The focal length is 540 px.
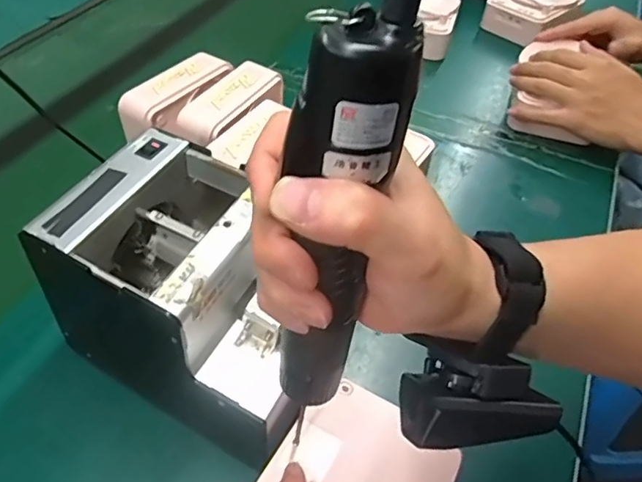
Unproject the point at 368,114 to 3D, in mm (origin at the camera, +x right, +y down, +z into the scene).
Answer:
(15, -42, 176)

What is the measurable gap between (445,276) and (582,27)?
603 millimetres

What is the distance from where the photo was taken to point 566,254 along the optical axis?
331mm

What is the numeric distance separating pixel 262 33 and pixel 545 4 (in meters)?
0.523

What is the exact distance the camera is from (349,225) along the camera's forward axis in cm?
18.3

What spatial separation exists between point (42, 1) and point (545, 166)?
107.9cm

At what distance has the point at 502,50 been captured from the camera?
0.815 m

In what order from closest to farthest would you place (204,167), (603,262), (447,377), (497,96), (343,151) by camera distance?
(343,151) < (447,377) < (603,262) < (204,167) < (497,96)

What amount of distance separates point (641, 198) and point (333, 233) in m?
0.712

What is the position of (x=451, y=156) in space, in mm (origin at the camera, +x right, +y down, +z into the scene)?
(147, -98, 627)

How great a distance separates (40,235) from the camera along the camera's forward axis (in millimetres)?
317

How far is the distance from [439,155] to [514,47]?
31.2cm

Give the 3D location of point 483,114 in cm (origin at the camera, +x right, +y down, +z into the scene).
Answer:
(20.0, -15.8, 67.9)

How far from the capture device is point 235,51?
1.042 m

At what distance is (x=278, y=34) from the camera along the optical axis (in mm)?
1048

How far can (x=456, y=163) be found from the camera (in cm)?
62.0

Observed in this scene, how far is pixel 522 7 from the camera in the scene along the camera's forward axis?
786mm

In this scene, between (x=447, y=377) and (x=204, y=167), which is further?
(x=204, y=167)

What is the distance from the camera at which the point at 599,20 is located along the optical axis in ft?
2.175

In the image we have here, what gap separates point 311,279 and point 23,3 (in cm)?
122.1

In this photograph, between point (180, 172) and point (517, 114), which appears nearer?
point (180, 172)

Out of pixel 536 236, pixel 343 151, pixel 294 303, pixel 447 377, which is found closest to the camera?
pixel 343 151
